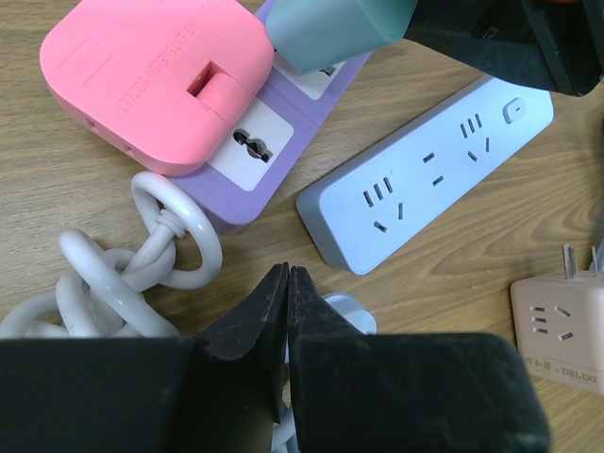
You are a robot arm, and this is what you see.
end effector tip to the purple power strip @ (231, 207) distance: 4 cm.
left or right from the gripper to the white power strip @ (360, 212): Right.
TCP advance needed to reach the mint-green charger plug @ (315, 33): 4 cm.
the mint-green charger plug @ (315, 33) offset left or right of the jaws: Right: 1 cm.
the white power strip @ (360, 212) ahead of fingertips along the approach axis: 3 cm.
